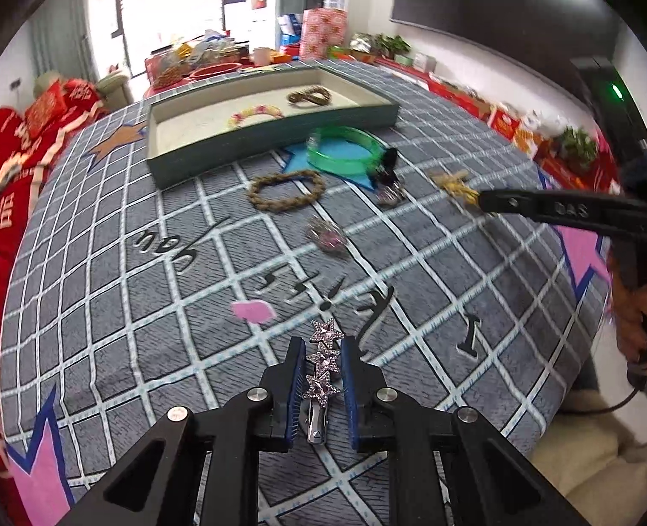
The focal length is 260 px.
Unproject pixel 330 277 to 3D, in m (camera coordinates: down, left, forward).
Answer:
(0.009, -0.005, 0.161)

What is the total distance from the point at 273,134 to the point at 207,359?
0.668 feet

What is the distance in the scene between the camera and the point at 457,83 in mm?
1441

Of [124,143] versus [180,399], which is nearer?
[180,399]

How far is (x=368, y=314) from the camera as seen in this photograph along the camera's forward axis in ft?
0.48

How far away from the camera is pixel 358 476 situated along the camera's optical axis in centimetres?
9.5

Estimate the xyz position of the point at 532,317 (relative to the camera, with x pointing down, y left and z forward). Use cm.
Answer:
(3.9, -16.2, 15.2)

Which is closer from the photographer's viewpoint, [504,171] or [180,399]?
[180,399]

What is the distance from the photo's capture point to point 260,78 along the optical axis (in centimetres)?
34.0

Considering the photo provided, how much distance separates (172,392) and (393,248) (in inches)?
6.54

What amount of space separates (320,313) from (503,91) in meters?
2.15

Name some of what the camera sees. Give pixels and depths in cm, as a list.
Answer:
- silver star hair clip (321,371): 11.7 cm
- small silver brooch (327,237): 16.9 cm

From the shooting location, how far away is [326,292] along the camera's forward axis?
6.07 inches

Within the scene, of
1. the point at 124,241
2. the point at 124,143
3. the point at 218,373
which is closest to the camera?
the point at 218,373

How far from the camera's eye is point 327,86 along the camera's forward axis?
1.247 feet

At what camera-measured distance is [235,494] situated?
3.5 cm

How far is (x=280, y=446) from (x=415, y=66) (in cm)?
252.5

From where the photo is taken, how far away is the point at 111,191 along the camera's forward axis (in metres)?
0.21
